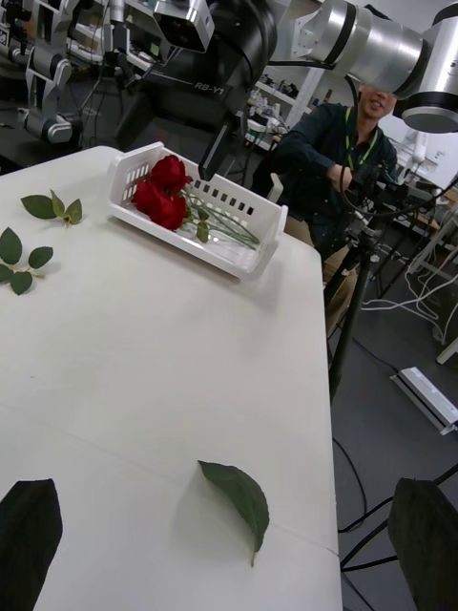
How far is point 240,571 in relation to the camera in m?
0.357

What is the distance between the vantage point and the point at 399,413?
211.5 centimetres

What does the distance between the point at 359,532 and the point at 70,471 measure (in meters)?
1.430

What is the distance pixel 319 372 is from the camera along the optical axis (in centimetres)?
66.2

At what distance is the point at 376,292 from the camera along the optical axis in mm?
3338

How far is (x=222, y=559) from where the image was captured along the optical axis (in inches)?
14.11

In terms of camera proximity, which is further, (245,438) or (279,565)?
(245,438)

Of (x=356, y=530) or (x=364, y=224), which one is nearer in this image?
(x=364, y=224)

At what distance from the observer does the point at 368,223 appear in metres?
1.179

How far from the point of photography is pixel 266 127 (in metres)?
2.790

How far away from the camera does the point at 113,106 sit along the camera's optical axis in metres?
4.100

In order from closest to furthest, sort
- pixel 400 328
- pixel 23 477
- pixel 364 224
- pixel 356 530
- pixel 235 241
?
pixel 23 477 → pixel 235 241 → pixel 364 224 → pixel 356 530 → pixel 400 328

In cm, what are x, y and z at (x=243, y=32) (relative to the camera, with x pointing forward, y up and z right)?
(36.8, 27.2, 1.7)

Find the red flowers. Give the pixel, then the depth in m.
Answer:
(159, 188), 0.841 m

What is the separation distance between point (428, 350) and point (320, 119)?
2132 mm

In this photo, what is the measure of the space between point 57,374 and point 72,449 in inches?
3.90

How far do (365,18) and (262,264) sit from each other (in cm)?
41.7

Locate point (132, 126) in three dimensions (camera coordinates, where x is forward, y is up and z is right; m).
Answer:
(0.383, 0.185, -0.098)
